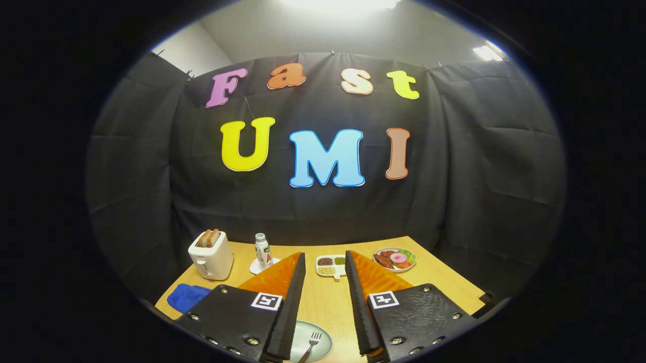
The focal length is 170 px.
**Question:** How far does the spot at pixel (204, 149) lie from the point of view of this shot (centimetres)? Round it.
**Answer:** 48 centimetres.

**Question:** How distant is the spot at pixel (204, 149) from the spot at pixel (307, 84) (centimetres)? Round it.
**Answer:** 47 centimetres.

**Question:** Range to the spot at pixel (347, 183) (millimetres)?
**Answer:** 548 millimetres.

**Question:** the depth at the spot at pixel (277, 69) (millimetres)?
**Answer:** 467 millimetres.

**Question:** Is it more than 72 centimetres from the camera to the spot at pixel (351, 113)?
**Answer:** Nope.

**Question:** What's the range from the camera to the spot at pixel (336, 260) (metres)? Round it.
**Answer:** 0.44 metres.

